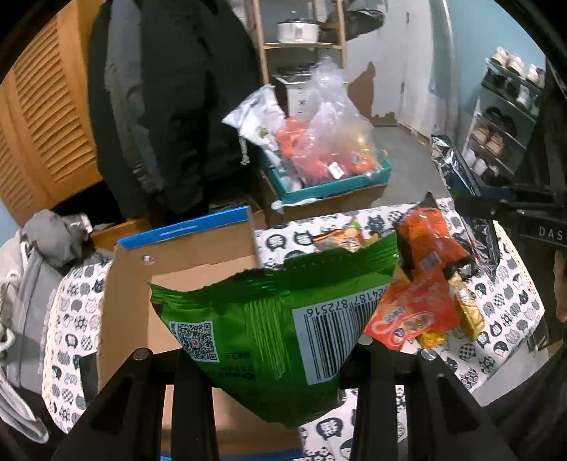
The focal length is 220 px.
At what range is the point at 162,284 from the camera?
35.4cm

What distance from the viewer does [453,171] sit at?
0.139 meters

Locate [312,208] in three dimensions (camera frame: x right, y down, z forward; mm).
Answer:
(76, -59, 579)

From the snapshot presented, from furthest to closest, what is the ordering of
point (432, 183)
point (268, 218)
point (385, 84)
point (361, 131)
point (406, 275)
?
point (385, 84), point (432, 183), point (268, 218), point (361, 131), point (406, 275)

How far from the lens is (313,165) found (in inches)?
20.64

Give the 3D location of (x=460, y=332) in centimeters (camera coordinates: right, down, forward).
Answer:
(30.8, 17.2, 26.1)

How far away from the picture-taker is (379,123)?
64.69 inches

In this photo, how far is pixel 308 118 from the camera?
23.23 inches

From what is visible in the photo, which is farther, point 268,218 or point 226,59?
point 268,218

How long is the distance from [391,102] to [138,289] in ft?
6.754

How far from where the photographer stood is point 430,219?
12.06 inches

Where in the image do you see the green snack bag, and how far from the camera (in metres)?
(269, 321), 0.057 metres

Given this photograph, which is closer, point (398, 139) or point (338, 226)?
point (338, 226)

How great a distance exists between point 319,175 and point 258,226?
337mm

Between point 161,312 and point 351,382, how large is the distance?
67 mm

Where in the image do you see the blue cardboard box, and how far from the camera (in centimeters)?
[184, 271], 37.1 centimeters

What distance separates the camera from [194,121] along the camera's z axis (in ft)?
1.461

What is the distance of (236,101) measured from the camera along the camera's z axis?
1.607 feet

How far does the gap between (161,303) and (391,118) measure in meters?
2.122
